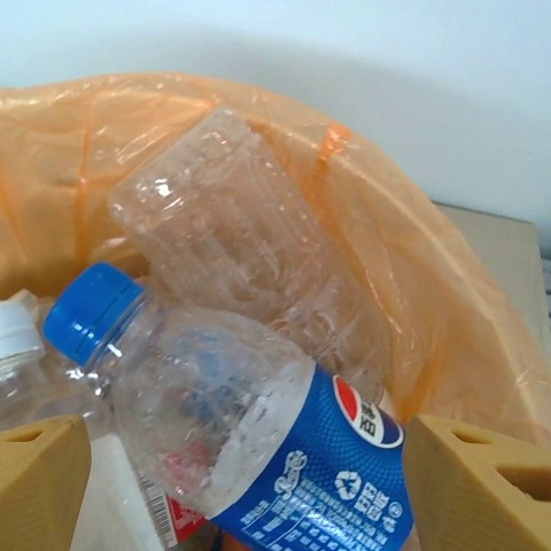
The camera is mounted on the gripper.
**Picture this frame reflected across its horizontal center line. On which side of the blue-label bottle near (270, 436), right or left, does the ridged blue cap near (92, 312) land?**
left

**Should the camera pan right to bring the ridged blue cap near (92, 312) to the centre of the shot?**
no

